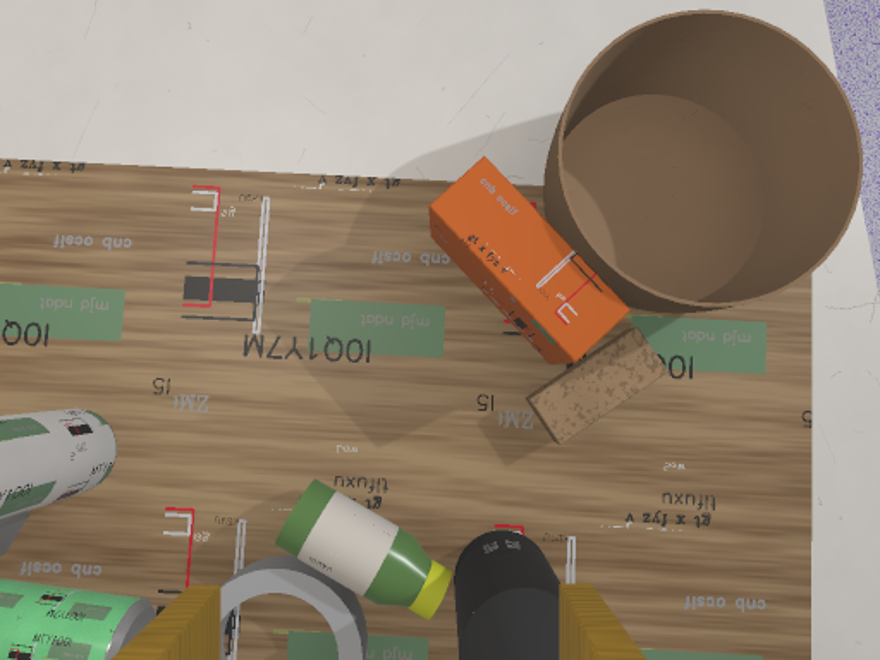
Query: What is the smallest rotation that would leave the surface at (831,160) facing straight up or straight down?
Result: 89 degrees.
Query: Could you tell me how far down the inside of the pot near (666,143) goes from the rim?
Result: 0.08 m.
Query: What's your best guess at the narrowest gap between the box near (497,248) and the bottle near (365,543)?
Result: 0.13 m.
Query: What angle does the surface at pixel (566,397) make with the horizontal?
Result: 0 degrees.
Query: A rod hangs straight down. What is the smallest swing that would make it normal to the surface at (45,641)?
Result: 24 degrees.
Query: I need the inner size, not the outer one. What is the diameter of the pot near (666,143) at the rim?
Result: 0.15 m.
